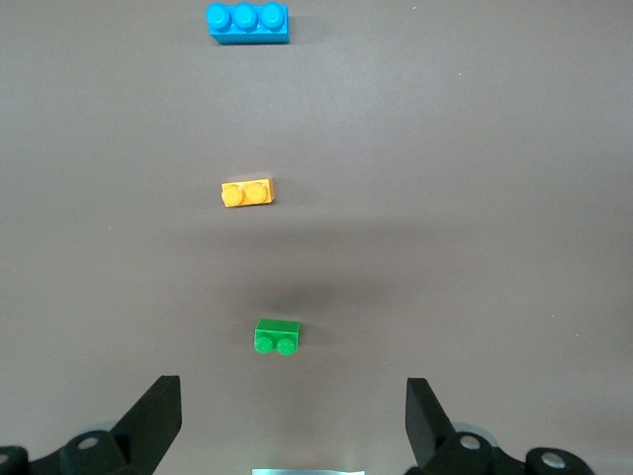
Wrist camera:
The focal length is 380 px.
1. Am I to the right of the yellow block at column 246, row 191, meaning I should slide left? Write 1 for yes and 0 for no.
1
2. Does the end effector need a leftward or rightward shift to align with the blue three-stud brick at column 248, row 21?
From the hand's current position, the blue three-stud brick at column 248, row 21 is to the left.
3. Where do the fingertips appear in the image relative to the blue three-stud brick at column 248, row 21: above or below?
The fingertips appear below the blue three-stud brick at column 248, row 21 in the image.
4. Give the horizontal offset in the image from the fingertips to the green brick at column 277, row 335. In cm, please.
The TCP must translate sideways to align with the green brick at column 277, row 335, by 5.1 centimetres to the left.
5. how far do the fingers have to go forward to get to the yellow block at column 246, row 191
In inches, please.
Counting only the direction the gripper points, the yellow block at column 246, row 191 is ahead of the jaw tips by 13.9 inches.
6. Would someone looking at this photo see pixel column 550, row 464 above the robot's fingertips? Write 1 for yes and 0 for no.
0.
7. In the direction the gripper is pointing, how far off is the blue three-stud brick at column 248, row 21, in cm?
To be level with the blue three-stud brick at column 248, row 21, the gripper must still advance 29.9 centimetres.
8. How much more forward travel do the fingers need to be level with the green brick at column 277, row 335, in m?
Looking down the gripper's axis, the fingertips are behind the green brick at column 277, row 335 by 0.381 metres.
